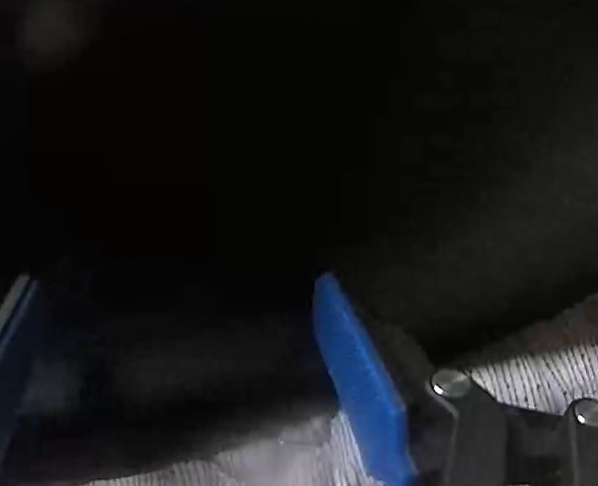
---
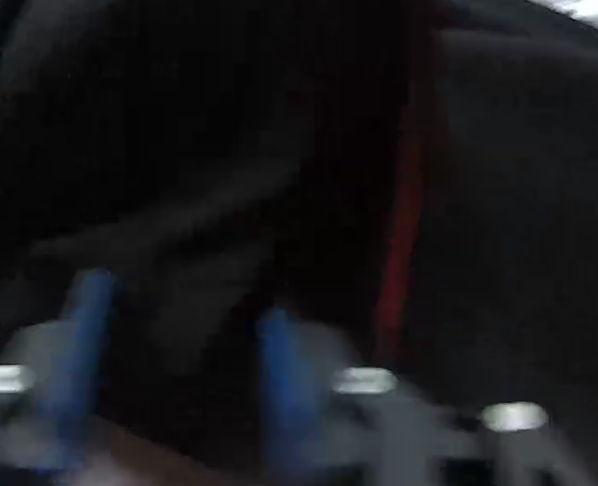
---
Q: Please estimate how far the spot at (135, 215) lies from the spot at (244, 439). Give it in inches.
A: 3.3
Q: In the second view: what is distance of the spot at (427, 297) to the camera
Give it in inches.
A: 6.3
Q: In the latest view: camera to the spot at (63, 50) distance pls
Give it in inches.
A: 4.7
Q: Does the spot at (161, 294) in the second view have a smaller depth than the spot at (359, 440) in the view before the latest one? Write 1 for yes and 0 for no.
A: 0
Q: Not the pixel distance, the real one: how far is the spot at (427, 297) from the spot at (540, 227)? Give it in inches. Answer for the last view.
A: 1.7
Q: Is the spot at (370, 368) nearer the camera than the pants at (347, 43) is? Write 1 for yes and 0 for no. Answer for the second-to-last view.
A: 1
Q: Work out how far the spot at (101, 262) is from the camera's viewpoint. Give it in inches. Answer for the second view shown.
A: 5.5
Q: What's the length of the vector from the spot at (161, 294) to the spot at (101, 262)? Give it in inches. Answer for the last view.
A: 0.8
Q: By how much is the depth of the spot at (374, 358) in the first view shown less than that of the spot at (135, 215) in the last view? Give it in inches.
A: 2.0
